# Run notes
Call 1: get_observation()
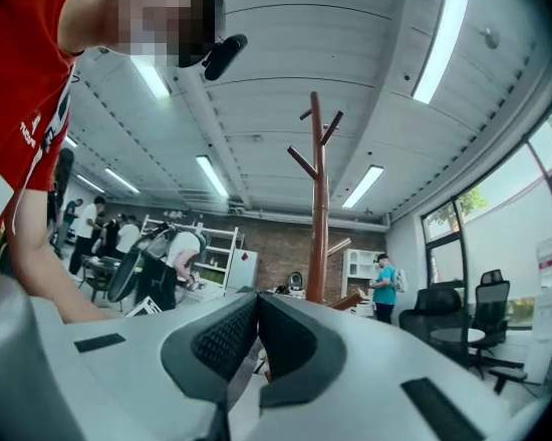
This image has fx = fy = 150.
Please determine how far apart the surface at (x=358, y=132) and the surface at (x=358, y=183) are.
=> About 0.79 metres.
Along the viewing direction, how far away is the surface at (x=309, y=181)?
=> About 2.97 metres.
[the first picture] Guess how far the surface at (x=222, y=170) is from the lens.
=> About 2.93 metres.
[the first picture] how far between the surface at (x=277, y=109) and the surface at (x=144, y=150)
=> About 2.91 metres.
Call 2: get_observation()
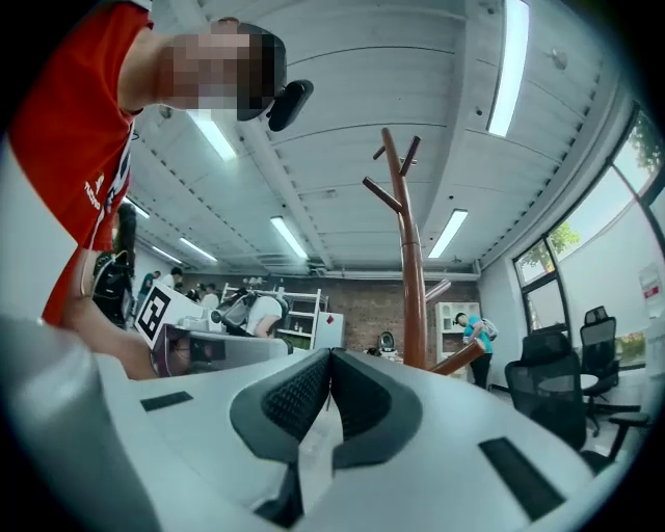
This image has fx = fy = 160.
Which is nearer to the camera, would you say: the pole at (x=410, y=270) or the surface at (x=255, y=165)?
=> The pole at (x=410, y=270).
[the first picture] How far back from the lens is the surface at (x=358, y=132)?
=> About 1.71 metres.
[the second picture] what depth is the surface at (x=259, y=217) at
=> About 2.80 metres.
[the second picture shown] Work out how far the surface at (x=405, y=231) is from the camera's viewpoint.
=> About 0.26 metres.
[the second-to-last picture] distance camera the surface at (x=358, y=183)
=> About 2.22 metres.
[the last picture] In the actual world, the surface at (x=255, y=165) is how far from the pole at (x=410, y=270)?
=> About 2.39 metres.
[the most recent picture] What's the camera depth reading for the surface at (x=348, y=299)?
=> About 3.96 metres.
